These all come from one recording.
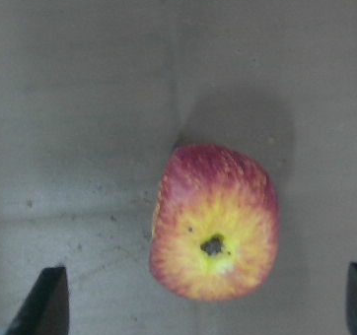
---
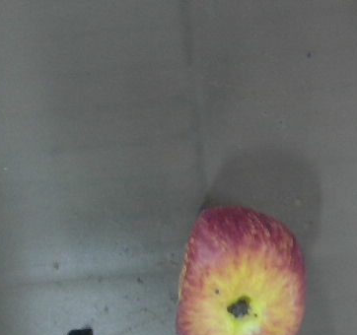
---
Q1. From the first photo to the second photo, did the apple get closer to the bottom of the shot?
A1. Yes

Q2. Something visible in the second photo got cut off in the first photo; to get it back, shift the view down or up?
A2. Up

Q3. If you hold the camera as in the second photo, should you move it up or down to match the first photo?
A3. Down

